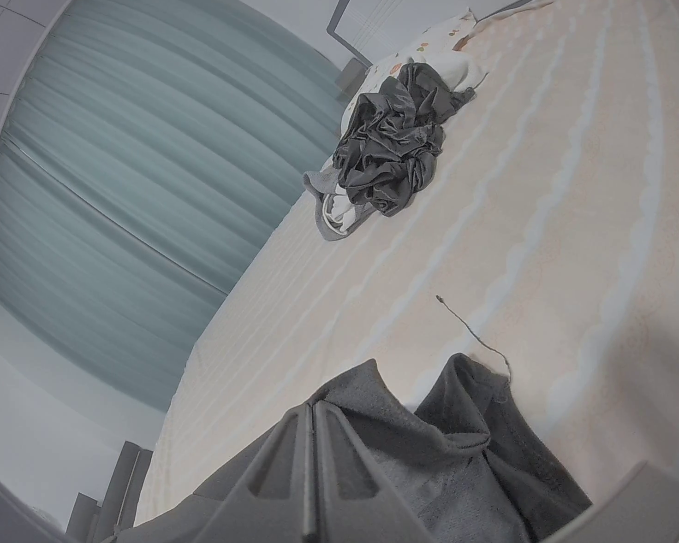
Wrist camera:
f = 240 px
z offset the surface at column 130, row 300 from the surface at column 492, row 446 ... 1.30 m.
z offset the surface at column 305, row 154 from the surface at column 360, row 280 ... 1.15 m.
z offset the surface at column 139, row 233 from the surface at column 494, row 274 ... 1.11 m.
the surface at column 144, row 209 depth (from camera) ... 1.24 m.
